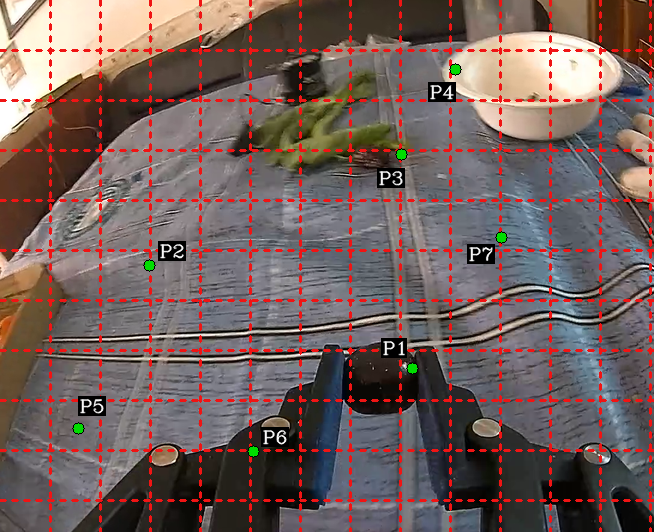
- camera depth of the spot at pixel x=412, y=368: 0.11 metres
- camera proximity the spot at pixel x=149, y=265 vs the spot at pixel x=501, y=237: the spot at pixel x=501, y=237
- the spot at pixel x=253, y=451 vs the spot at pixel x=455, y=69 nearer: the spot at pixel x=253, y=451
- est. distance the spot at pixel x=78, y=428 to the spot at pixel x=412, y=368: 0.21 metres
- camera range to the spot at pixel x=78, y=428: 0.18 metres
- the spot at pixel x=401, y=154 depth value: 0.28 metres
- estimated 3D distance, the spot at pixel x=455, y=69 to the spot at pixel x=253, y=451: 0.31 metres
